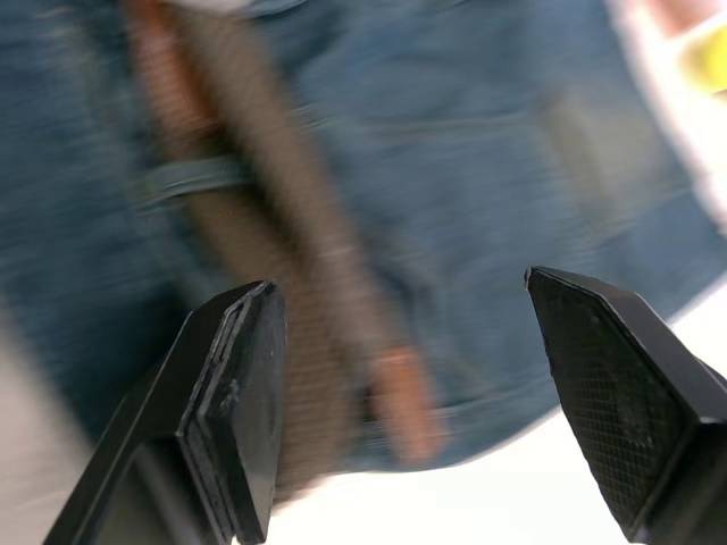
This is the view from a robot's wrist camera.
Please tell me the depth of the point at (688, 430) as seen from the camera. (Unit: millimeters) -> About 55 mm.
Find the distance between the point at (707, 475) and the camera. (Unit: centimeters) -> About 5.4 cm.
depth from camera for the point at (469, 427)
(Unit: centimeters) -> About 17.7 cm.
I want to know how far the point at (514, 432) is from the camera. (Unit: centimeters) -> About 18.7 cm.
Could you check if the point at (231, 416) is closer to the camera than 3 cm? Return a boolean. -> False
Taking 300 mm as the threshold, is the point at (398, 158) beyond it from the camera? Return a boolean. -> False
